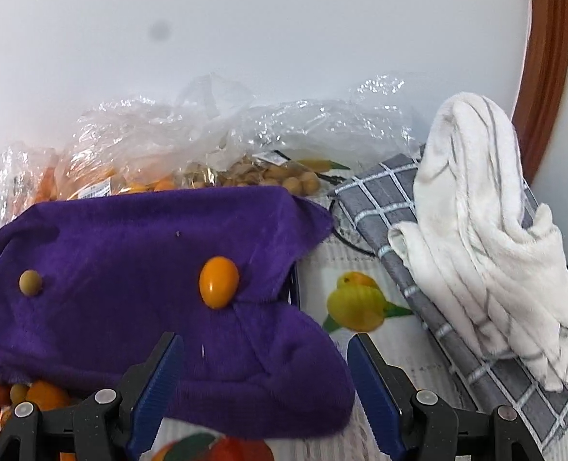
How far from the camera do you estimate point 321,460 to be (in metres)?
0.144

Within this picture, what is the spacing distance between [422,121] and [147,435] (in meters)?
0.442

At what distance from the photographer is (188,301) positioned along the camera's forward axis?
0.761ft

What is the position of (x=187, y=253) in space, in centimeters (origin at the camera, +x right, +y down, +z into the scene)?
(-9.2, 2.1, 27.4)

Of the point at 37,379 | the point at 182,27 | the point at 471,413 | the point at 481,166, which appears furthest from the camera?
the point at 182,27

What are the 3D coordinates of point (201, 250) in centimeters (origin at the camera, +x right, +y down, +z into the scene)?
(-7.8, 1.8, 27.6)

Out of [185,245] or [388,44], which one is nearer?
[185,245]

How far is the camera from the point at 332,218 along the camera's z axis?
0.300 metres

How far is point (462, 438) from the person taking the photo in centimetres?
5.5

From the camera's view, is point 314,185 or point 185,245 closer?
point 185,245

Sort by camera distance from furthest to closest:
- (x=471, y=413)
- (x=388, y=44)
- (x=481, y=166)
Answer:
(x=388, y=44) → (x=481, y=166) → (x=471, y=413)

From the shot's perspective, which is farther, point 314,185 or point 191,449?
point 314,185

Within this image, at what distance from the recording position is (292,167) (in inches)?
13.34

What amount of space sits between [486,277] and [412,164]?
0.165 meters

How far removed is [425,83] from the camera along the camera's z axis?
35.3cm

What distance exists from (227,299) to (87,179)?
0.253 meters

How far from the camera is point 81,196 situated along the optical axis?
306 mm

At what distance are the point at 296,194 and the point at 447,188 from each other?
166mm

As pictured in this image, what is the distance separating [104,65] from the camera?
306 mm

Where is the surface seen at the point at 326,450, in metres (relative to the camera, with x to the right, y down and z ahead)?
(0.029, 0.137, 0.150)

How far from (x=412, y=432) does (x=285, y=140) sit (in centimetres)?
26.0

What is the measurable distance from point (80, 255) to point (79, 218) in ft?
0.189

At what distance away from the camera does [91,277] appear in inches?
9.75
